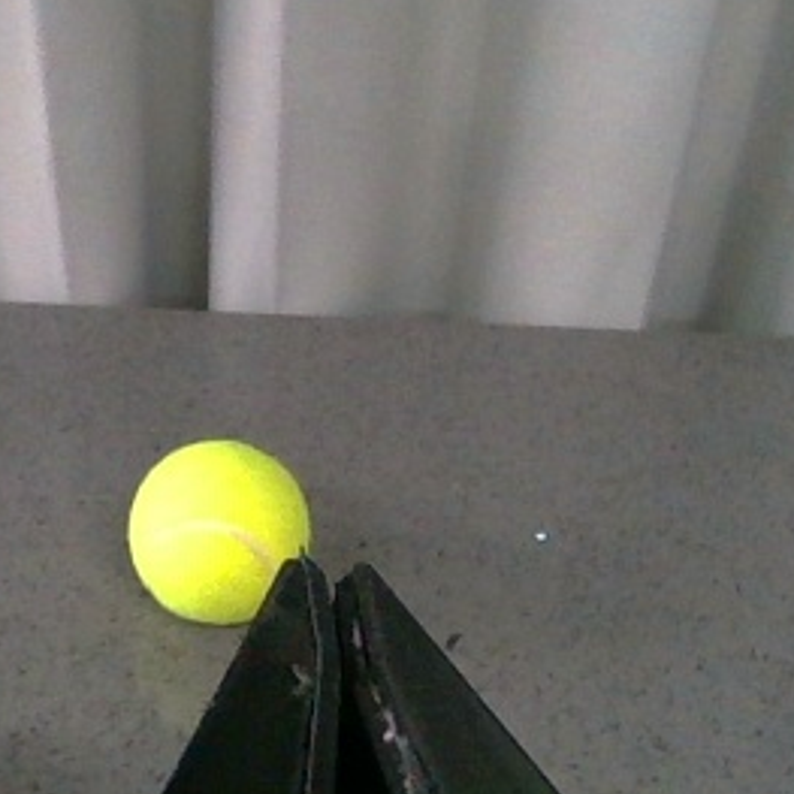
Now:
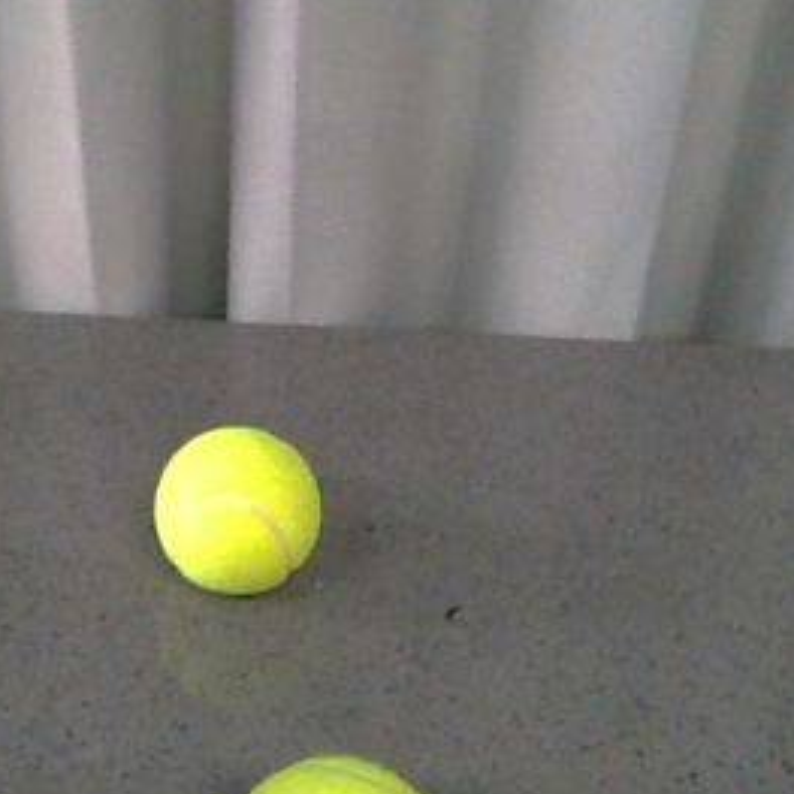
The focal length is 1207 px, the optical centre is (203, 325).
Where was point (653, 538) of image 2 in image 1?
[668, 553]
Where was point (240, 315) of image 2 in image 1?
[222, 304]
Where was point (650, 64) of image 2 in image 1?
[664, 37]
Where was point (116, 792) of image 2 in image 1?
out of view
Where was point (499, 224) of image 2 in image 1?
[499, 208]
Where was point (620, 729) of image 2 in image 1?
[639, 774]
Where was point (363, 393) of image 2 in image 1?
[354, 392]
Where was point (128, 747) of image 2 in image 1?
out of view
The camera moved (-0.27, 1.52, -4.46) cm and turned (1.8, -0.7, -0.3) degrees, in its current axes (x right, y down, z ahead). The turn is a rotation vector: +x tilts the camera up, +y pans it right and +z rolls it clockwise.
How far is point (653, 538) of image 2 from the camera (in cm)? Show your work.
Same point in image 1: (668, 553)
Lens distortion: small
With the camera's turn undone = (668, 553) rotated by (-1.8, 0.7, 0.3) degrees = (687, 596)
Parallax in y = 596 − 538 = 58 px
Pixels from centre = 596 − 325 = 271 px
Depth = (focal length × move down − pixels from centre × move ahead) / parallax = (1207 × 1.52 − 271 × (-4.46)) / 58 = (1834.64 − (-1208.66)) / 58 = 3043.3 / 58 = 52.5 cm
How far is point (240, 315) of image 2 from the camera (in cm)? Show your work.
Same point in image 1: (222, 304)
Lens distortion: small
With the camera's turn undone = (222, 304) rotated by (-1.8, 0.7, 0.3) degrees = (237, 342)
Parallax in y = 342 − 315 = 27 px
Pixels from centre = 342 − 325 = 17 px
Depth = (focal length × move down − pixels from centre × move ahead) / parallax = (1207 × 1.52 − 17 × (-4.46)) / 27 = (1834.64 − (-75.82)) / 27 = 1910.46 / 27 = 70.8 cm
